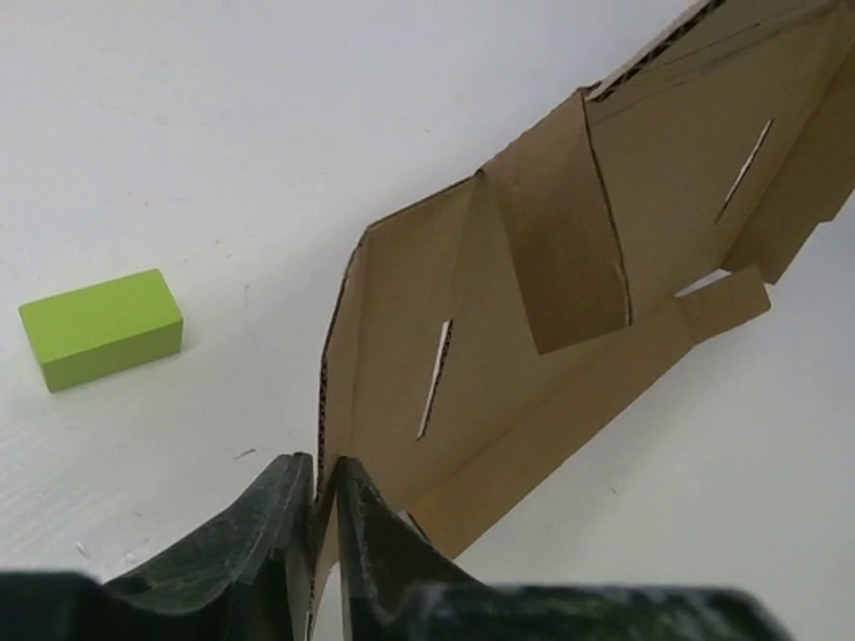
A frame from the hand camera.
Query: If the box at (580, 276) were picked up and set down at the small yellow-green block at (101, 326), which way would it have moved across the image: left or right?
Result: left
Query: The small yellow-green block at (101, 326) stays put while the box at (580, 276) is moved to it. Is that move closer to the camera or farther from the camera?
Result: farther
